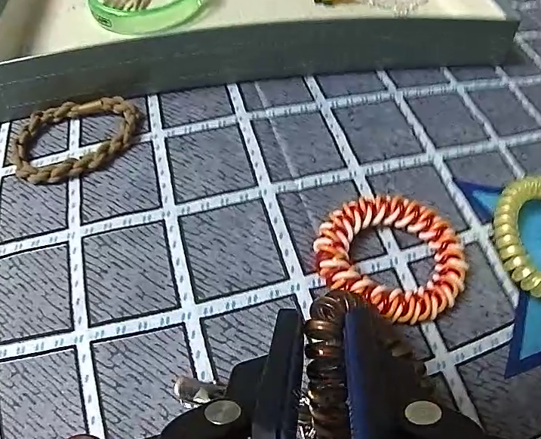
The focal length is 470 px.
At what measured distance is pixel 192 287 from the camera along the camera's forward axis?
6.36 inches

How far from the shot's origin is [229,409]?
3.00 inches

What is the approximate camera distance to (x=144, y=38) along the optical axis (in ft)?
0.615

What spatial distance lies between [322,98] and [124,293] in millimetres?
129

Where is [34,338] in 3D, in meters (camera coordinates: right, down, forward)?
(-0.084, 0.042, 0.146)

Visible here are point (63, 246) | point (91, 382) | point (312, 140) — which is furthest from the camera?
point (312, 140)

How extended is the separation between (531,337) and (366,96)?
0.137 meters

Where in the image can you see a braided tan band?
(75, 138)

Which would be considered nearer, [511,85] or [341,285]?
[341,285]

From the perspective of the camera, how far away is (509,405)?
0.137m

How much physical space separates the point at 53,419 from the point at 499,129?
0.234 m

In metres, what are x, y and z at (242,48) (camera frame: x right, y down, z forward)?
(-0.014, -0.078, 0.204)

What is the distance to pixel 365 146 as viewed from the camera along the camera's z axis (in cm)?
20.2

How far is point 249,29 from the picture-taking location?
19.5 centimetres

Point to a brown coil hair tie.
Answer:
(330, 370)

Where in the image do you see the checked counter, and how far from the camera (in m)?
[94, 291], 0.159 m

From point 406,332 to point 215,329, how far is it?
0.214 feet

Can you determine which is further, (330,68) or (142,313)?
(330,68)

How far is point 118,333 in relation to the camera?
150mm

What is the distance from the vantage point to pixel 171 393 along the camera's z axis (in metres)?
0.140

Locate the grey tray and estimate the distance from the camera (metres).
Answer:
[245,57], 0.209 metres
